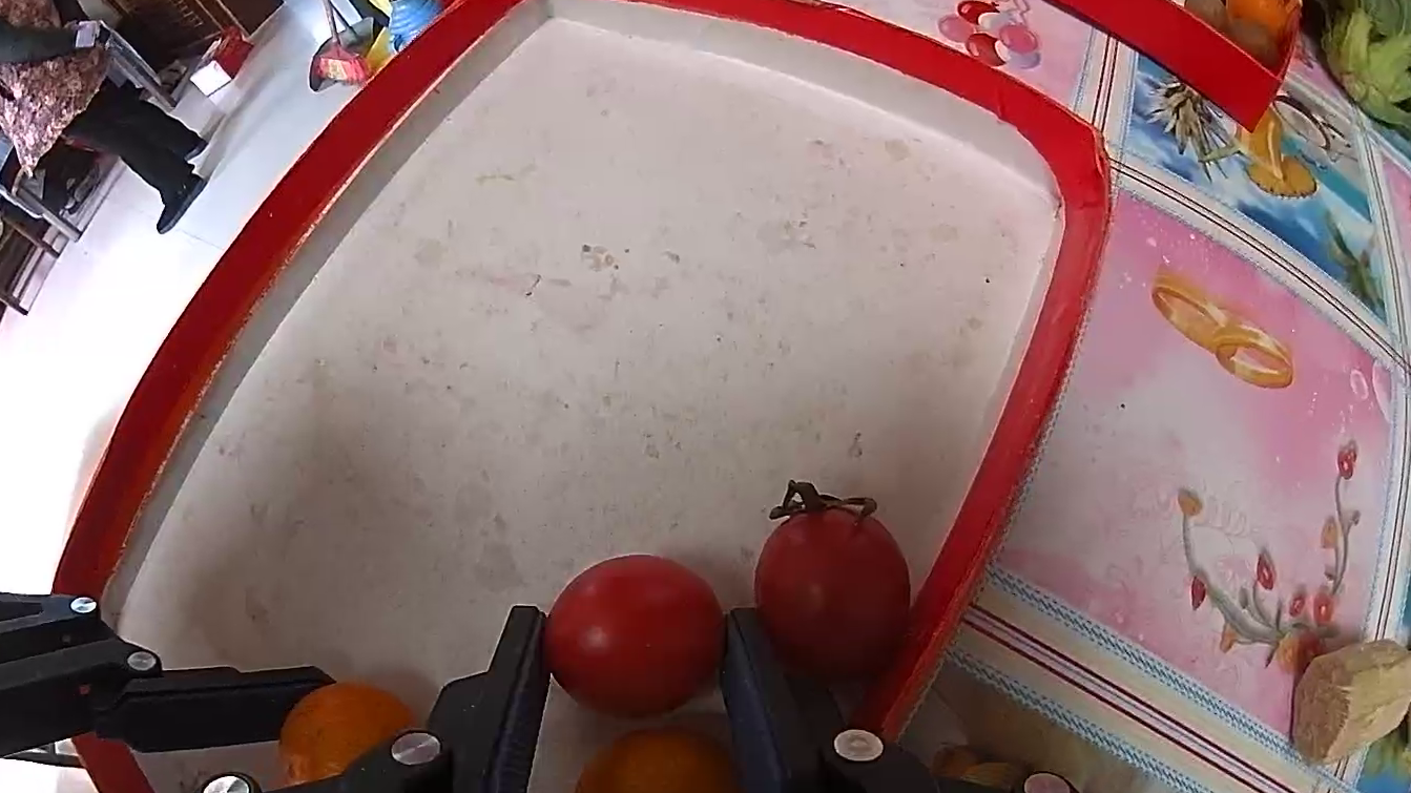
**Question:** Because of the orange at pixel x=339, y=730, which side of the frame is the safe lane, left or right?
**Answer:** Right.

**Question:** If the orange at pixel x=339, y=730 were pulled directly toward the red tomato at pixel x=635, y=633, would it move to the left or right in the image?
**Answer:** Right.

